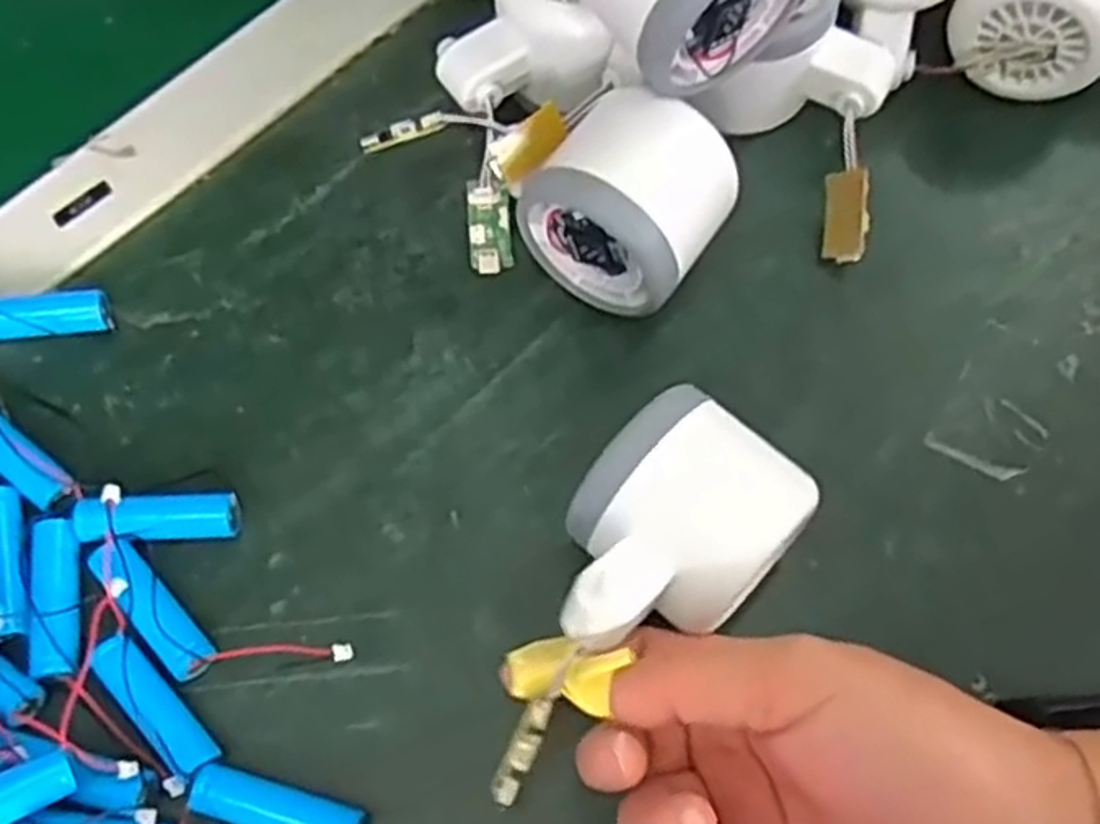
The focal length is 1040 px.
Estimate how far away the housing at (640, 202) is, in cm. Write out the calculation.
Edges: (706, 119), (555, 282)
Real size ~ 7.5 cm
Apparent size = sqrt((706 - 555)**2 + (282 - 119)**2) = 222 px
Distance from the camera = focal length * real size / apparent size = 1040 * 7.5 / 222 = 35.1 cm
